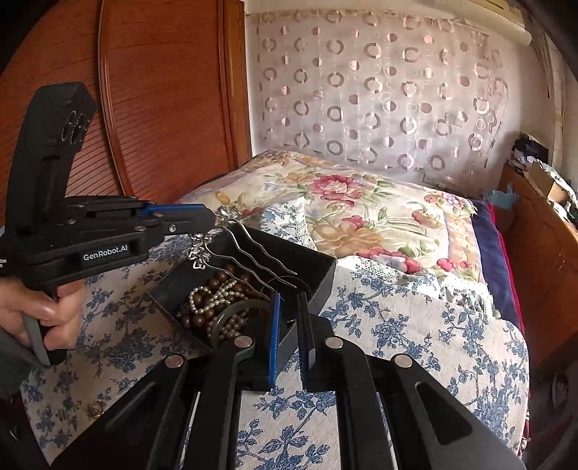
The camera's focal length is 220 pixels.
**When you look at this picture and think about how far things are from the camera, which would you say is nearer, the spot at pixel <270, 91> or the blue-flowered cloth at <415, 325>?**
the blue-flowered cloth at <415, 325>

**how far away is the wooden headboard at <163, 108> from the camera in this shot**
about 74.0 centimetres

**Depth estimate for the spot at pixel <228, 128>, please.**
about 116.4 centimetres

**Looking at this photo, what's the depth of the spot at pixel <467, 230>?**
about 77.2 centimetres

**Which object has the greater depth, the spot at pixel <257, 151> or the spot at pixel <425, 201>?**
the spot at pixel <257, 151>

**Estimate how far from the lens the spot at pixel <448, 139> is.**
about 131.8 centimetres

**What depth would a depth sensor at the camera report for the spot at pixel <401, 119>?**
about 143.6 centimetres

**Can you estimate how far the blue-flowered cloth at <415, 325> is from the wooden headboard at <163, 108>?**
about 111.8 centimetres

